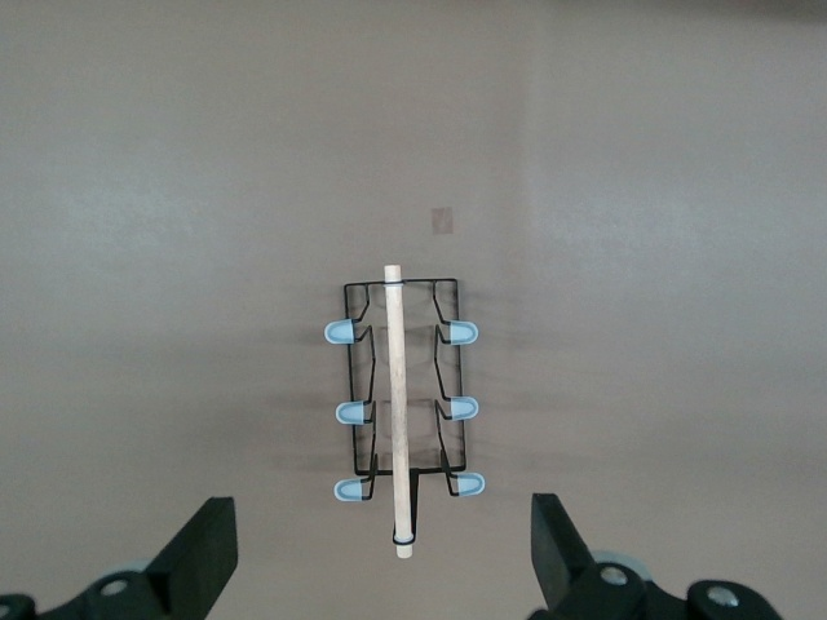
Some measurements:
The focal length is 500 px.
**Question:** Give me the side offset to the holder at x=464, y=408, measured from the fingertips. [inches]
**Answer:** 2.0 in to the right, approximately.

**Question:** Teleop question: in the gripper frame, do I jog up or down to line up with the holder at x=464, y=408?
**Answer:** You'd move down.

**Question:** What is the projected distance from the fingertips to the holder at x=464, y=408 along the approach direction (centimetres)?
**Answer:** The holder at x=464, y=408 is 28.0 cm ahead.

